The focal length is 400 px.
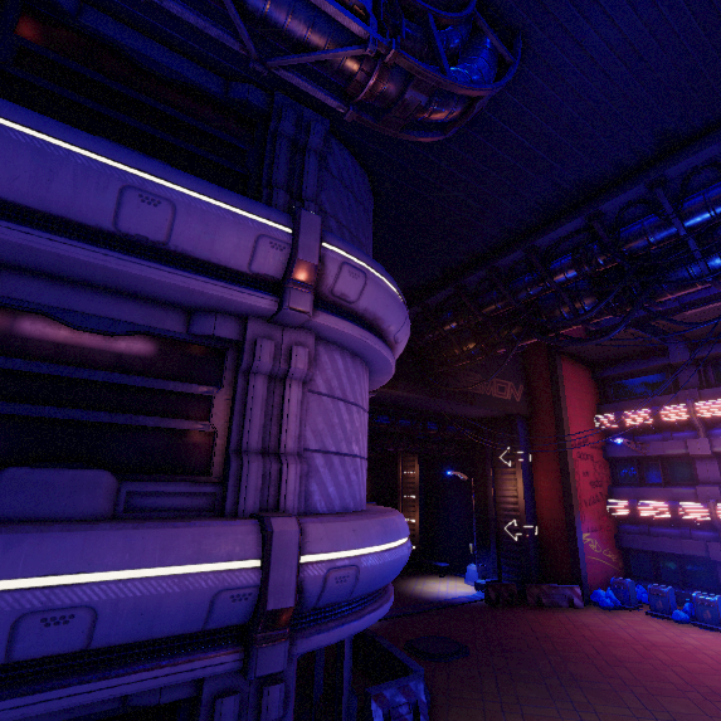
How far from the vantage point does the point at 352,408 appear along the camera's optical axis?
7887mm

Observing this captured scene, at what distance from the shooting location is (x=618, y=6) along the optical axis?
646cm

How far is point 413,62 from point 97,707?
8436 mm

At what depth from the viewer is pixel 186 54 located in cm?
764

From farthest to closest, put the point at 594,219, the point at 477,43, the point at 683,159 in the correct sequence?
the point at 594,219 > the point at 683,159 > the point at 477,43

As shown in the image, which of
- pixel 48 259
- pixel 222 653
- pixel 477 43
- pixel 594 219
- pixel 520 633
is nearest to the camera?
pixel 222 653

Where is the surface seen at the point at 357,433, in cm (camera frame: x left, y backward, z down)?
(3, -792, 144)

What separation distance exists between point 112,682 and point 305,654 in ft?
11.2

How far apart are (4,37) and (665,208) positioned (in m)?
12.9

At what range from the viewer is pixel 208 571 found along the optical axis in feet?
15.1

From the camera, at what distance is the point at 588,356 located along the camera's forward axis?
22849mm

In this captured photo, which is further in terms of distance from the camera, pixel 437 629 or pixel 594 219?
pixel 437 629

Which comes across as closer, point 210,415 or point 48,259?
point 48,259

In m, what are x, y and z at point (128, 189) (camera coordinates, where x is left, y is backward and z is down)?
(2.87, -5.18, -2.13)

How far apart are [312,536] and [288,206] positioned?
18.2 feet

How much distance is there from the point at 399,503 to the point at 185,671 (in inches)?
1056

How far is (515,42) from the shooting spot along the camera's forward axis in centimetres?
682

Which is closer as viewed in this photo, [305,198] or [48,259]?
[48,259]

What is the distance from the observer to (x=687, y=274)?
1041 centimetres

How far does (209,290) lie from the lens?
5770 mm

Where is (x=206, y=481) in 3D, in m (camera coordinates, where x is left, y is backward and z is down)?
(2.21, -5.90, 1.75)

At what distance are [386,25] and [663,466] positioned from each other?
935 inches

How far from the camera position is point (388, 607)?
6.99 metres
